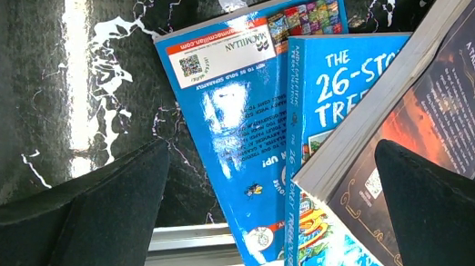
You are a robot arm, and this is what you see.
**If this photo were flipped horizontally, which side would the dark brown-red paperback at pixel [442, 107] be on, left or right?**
left

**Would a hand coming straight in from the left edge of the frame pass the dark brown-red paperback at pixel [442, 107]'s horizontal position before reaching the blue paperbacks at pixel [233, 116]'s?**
no

